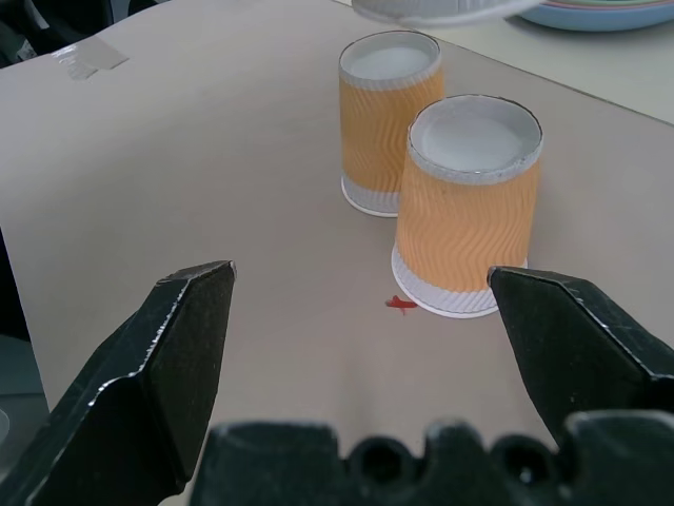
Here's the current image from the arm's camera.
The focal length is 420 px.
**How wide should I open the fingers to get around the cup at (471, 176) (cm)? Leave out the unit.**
5.7

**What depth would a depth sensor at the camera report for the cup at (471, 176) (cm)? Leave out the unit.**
15.8

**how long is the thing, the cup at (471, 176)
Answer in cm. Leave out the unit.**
10.7

